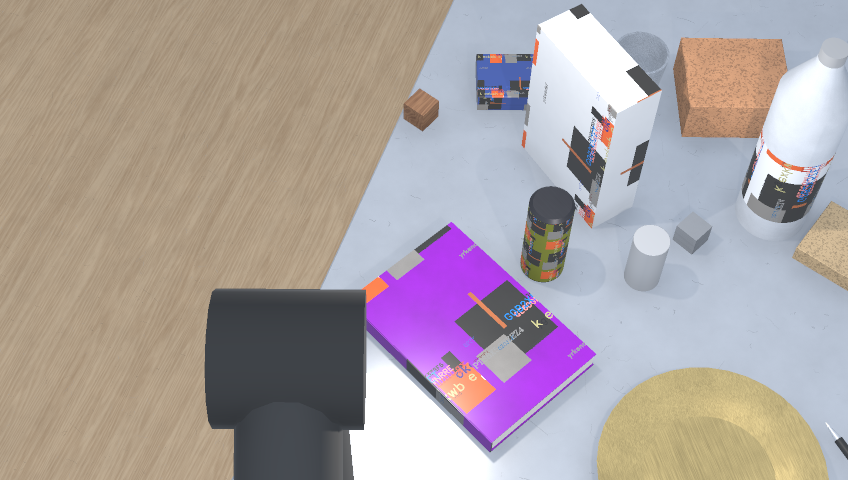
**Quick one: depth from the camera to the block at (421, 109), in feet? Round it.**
6 feet

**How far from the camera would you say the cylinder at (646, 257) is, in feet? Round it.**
5 feet

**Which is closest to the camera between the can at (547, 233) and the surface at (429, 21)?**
The can at (547, 233)

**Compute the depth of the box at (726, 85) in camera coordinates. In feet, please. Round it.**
6 feet

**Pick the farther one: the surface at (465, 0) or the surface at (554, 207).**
The surface at (465, 0)

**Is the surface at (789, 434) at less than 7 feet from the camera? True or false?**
True

